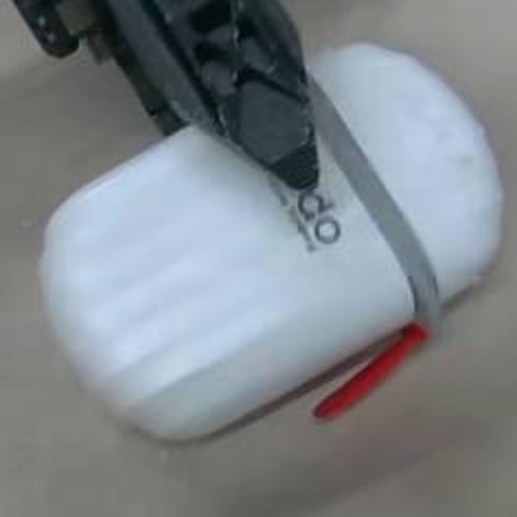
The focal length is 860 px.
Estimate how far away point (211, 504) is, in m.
0.184
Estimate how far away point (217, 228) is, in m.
0.177
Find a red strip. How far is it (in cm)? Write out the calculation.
Position in the image: (415, 334)
Endpoints: (320, 419), (424, 327)
Size in pixels = √((424 - 320)² + (419 - 327)²) = 139 px
Actual size ≈ 3.1 cm
Distance = focal length · actual size / size in pixels = 860 · 3.1 / 139 = 19.2 cm
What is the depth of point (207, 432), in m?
0.183
